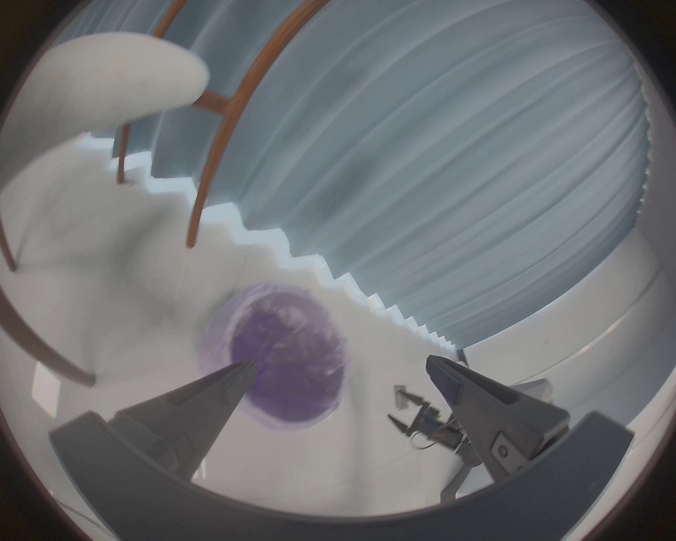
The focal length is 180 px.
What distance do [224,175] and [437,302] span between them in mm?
1223

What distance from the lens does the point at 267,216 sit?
57.3 centimetres

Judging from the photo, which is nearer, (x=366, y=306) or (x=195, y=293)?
(x=195, y=293)

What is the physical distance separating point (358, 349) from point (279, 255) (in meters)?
0.503

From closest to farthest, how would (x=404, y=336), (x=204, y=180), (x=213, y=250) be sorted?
1. (x=204, y=180)
2. (x=213, y=250)
3. (x=404, y=336)

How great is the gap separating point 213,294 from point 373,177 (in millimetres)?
545

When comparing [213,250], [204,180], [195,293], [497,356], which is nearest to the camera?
[204,180]

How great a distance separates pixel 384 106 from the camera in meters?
0.368

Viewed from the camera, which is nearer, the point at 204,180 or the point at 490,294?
the point at 204,180

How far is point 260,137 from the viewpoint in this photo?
16.21 inches

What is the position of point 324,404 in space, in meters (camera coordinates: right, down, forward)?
(-0.022, 0.216, 0.258)

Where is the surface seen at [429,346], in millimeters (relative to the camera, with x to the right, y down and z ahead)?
(751, 612, 1341)

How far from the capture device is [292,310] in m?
0.322

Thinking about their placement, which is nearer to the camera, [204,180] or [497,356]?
[204,180]

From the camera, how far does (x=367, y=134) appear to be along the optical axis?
1.485ft

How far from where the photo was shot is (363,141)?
18.47 inches

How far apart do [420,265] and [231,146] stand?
2.626 ft

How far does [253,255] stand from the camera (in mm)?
594

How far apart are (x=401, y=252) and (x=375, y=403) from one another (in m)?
0.646

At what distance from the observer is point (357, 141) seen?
46.5 centimetres

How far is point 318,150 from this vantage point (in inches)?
16.88

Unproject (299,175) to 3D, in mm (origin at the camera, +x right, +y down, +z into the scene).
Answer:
(-112, -277, 483)

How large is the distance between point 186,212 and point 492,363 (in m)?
2.664
